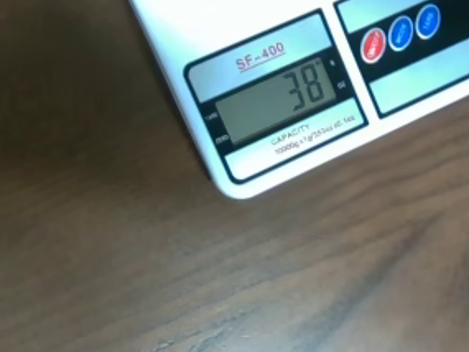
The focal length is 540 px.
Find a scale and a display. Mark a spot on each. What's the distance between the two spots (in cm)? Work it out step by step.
Scale: pixel (318, 17), depth ≈ 23.3 cm
Display: pixel (295, 91), depth ≈ 23.2 cm
Gap in the image plane ≈ 3.4 cm
Depth gap = 23.3 - 23.2 = 0.1 cm
Total distance = sqrt(gap in the image plane^2 + depth gap^2) = sqrt(3.4^2 + 0.1^2) = 3.4 cm
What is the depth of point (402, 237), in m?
0.253
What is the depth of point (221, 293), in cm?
24.1
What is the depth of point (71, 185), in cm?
23.6
